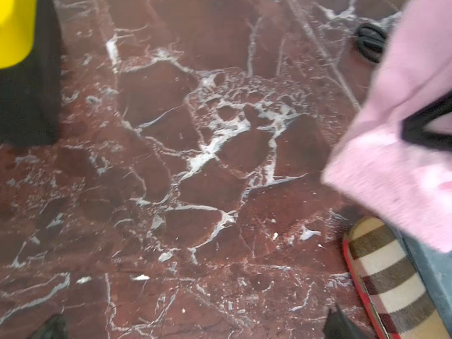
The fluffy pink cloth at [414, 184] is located 18.7 centimetres from the end effector's fingertips.
